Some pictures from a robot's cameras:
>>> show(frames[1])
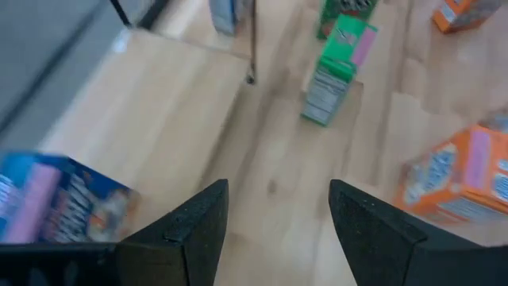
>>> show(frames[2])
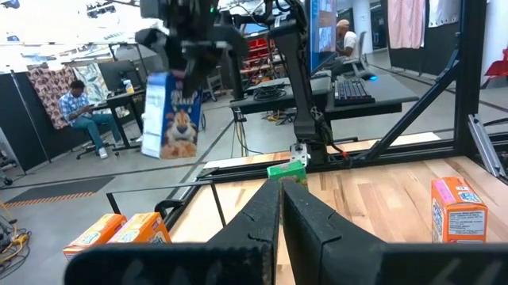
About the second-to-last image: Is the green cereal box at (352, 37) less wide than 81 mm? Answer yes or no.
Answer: Yes
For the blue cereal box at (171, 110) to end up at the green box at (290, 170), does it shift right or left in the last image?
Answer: Right
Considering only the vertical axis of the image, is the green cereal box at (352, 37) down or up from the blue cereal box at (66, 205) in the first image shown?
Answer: Up
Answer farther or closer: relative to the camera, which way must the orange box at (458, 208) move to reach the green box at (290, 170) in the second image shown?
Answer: Farther
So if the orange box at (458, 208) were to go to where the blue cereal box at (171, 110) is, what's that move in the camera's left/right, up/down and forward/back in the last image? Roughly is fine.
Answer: 372 mm left / 128 mm up / 43 mm forward
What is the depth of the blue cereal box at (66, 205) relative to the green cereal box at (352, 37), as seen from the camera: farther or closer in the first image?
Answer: Closer
